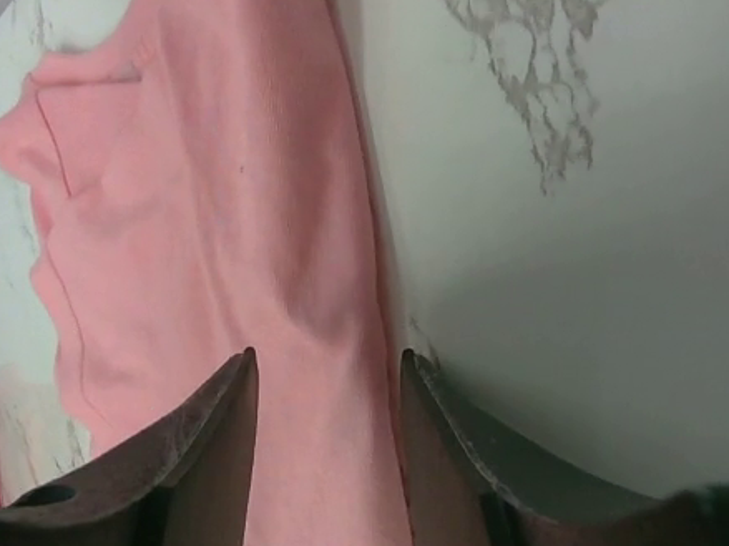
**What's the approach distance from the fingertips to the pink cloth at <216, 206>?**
0.044 m.

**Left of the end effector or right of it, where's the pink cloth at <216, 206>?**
Left.

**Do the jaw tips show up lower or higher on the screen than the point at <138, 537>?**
Higher.

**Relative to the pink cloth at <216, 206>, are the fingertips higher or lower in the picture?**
Lower.

